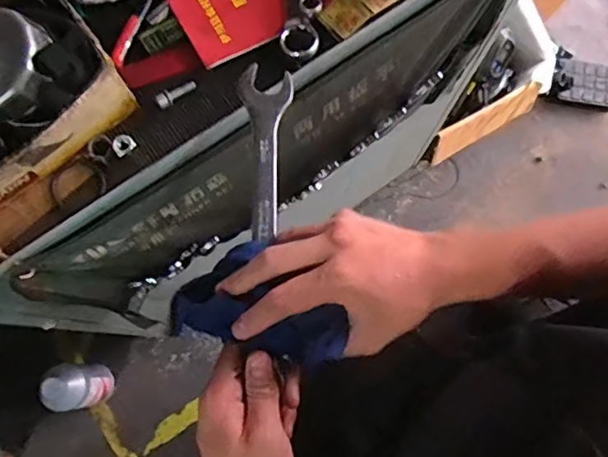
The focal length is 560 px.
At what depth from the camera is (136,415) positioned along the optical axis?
1.41 m

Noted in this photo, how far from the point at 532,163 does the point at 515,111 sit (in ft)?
0.61

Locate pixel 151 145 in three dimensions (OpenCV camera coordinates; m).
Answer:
(-0.133, -0.073, 0.490)

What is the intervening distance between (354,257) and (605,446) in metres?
0.18

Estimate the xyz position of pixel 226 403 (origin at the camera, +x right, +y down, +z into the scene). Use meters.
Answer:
(-0.052, 0.118, 0.377)

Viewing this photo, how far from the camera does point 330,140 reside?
1.949 ft

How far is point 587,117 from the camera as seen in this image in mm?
1515

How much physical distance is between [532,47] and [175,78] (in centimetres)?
114.9

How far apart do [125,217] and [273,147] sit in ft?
0.54

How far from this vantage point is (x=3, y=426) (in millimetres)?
1339

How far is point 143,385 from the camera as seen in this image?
142.6 cm

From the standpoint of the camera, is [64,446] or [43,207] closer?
[43,207]

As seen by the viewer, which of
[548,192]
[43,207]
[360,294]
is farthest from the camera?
[548,192]

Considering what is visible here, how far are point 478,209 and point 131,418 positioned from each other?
104.9cm

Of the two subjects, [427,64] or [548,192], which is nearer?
[427,64]

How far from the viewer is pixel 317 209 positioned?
1067 millimetres

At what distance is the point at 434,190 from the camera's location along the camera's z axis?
4.941ft

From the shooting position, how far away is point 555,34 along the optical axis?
60.59 inches

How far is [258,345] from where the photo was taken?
0.39m

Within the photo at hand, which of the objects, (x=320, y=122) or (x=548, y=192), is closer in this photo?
(x=320, y=122)

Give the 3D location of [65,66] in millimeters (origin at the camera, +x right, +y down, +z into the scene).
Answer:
(-173, -117, 406)

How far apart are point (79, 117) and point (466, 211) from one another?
4.057 feet

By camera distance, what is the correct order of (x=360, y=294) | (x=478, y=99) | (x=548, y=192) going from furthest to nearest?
(x=548, y=192) → (x=478, y=99) → (x=360, y=294)
